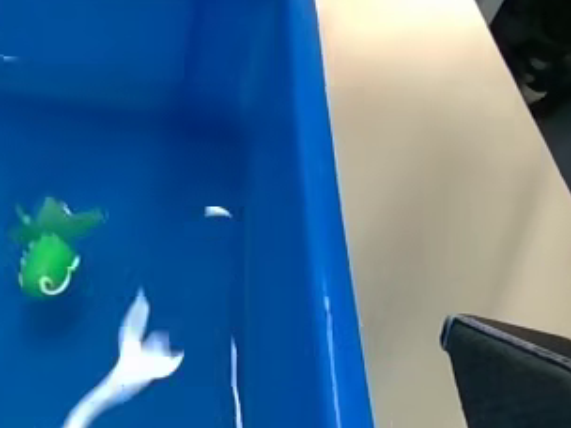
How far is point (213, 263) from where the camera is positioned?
0.228 meters

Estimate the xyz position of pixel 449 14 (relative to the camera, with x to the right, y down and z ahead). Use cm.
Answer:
(9.0, -11.0, 44.2)

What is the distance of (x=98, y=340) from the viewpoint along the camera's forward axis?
197 mm

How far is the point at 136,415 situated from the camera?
18.4 centimetres

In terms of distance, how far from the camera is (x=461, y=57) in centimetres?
41.1

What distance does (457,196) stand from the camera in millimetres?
321

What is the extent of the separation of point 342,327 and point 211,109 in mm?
134

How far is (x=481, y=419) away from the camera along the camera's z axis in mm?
91

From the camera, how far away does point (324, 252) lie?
169 millimetres

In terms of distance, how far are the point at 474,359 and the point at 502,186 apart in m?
0.252

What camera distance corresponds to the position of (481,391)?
3.62 inches

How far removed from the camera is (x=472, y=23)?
440 millimetres

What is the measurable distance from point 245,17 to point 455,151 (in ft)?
0.438

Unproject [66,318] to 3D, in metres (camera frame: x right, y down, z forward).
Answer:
(-0.061, 0.029, 0.199)

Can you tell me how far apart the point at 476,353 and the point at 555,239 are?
0.242 m

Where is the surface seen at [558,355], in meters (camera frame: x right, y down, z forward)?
(0.028, 0.015, 0.078)
